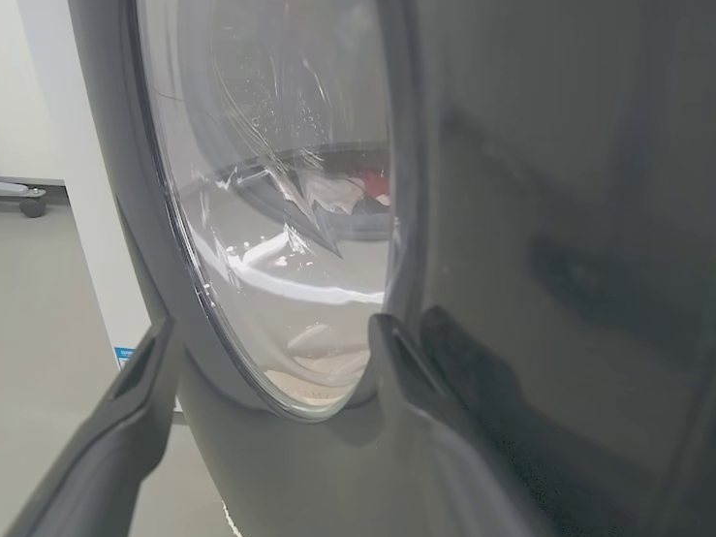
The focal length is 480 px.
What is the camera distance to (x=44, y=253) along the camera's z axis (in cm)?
78.5

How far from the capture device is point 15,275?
2.391 feet

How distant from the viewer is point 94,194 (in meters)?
0.397

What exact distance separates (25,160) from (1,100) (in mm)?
120

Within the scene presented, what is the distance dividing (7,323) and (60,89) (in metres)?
0.482

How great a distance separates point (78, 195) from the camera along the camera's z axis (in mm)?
393

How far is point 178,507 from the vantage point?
485mm

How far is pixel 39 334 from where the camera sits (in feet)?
2.089

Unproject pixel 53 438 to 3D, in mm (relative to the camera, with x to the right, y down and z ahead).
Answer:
(-359, 206, 521)

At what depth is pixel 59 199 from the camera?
35.75 inches

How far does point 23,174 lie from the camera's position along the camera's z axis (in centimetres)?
84.0

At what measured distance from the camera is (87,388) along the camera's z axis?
1.912 feet

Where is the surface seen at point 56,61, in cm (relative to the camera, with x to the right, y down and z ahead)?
(-23.0, -16.0, 32.5)

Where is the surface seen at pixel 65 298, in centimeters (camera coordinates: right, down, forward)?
(-46.9, 5.1, 70.5)
